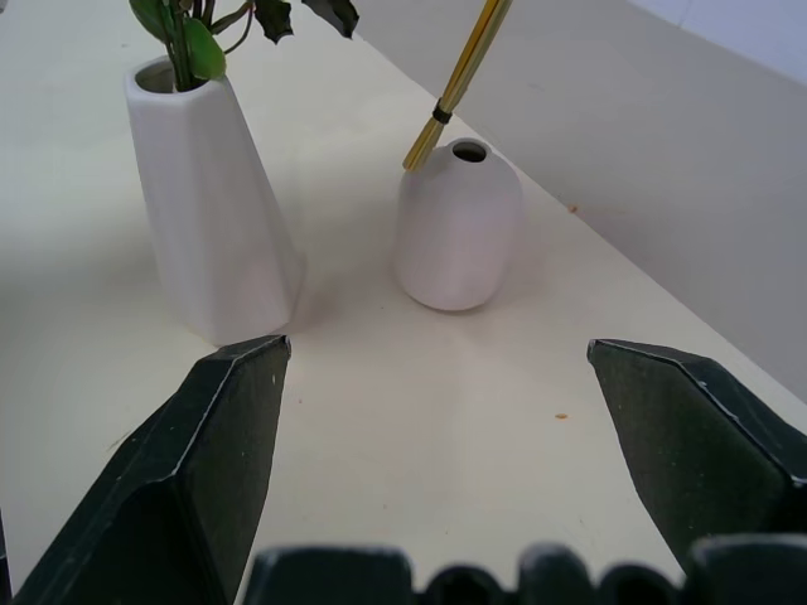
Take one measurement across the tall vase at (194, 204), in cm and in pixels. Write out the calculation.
True size ≈ 5.9 cm
Edge pixels: (149, 223), (264, 175)
Apparent size = √((264 - 149)² + (223 - 175)²) = 125 px
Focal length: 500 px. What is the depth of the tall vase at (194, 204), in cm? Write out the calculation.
Depth = focal length × true size / apparent size = 500 × 5.9 / 125 = 23.6 cm
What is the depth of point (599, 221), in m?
0.383
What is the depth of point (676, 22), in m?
0.598
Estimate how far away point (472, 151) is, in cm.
27.0
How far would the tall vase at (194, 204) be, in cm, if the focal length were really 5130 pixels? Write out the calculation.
Depth = focal length × true size / apparent size = 5130 × 5.9 / 125 = 242.1 cm
